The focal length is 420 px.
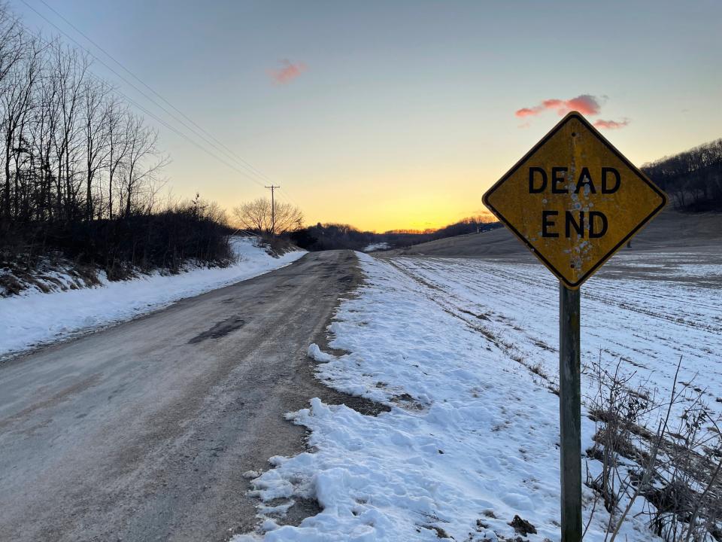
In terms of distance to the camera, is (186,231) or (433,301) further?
(186,231)

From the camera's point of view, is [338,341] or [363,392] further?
[338,341]

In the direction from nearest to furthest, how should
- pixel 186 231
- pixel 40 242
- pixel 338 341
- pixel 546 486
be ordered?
pixel 546 486 → pixel 338 341 → pixel 40 242 → pixel 186 231

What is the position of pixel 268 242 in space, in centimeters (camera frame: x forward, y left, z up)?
(4497, 975, 299)

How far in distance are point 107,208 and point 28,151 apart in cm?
402

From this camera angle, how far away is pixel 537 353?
28.9 feet

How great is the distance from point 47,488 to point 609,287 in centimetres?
2493

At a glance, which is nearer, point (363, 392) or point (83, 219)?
point (363, 392)

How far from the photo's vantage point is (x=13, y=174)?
1345cm

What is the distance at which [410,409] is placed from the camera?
4.80 metres

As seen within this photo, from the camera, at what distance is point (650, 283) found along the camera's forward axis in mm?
24188

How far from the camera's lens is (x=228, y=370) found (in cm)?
596

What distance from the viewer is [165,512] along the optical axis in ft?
9.41

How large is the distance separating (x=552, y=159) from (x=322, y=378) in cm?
418

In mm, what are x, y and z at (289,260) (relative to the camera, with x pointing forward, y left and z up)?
(36062, 6097, 862)

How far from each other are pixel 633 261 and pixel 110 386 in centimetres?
4440

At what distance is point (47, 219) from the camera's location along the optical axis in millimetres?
14367

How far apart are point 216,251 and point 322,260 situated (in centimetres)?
778

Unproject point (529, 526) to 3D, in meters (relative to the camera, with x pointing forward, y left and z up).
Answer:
(2.85, -1.13, -1.71)

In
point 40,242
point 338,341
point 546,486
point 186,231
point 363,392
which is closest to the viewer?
point 546,486

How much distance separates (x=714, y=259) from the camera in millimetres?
35844

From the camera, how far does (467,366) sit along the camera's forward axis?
6387 mm

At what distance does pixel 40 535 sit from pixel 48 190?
15389mm
